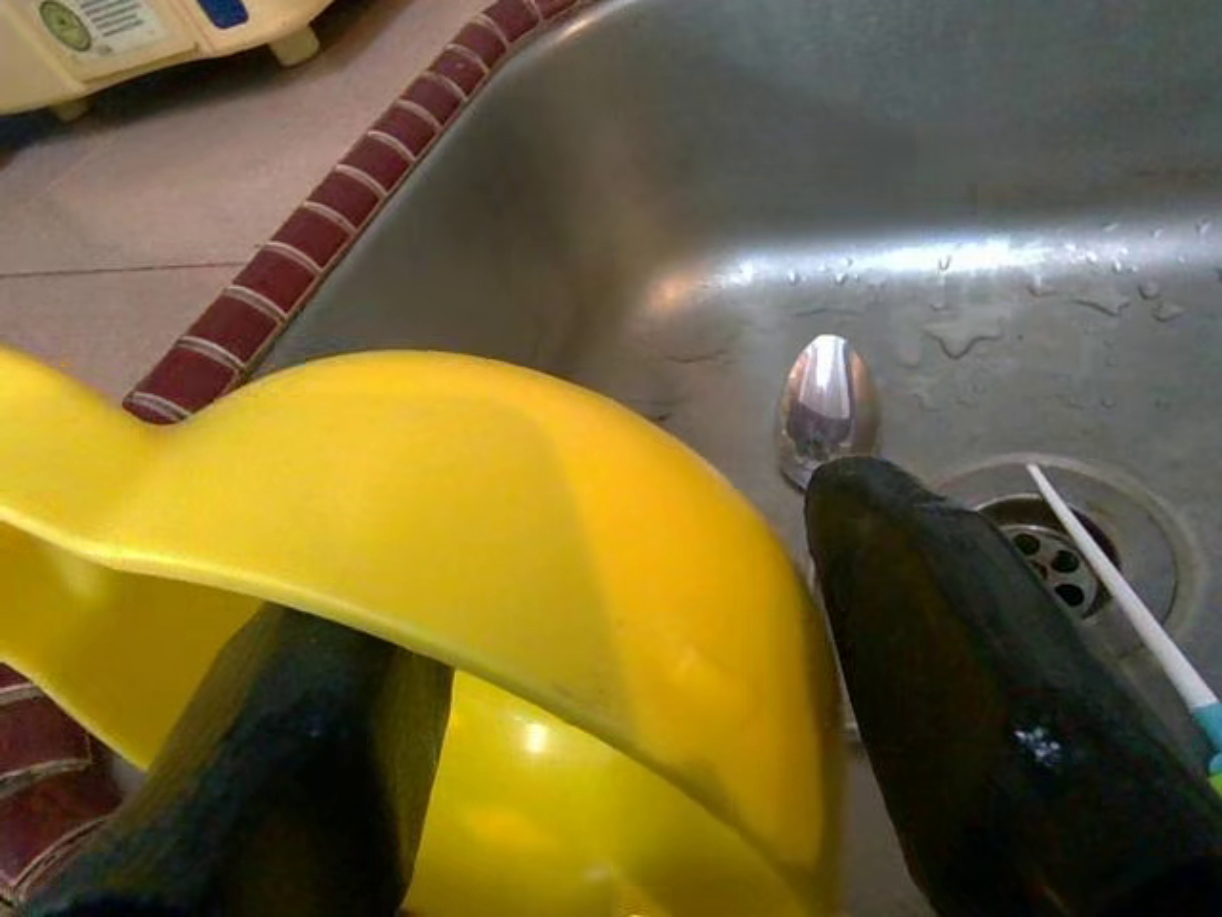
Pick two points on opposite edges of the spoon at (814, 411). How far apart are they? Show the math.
Real size ≈ 3.7 cm
Edge pixels: (779, 411), (877, 411)
Size in pixels = 877 - 779 = 98 px
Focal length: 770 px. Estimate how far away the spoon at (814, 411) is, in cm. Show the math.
Depth = focal length · real size / size in pixels = 770 · 3.7 / 98 = 29.1 cm
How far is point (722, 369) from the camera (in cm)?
34.2
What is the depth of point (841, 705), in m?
0.084
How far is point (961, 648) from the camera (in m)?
0.062
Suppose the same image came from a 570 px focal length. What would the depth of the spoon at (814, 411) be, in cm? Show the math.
Depth = focal length · real size / size in pixels = 570 · 3.7 / 98 = 21.5 cm
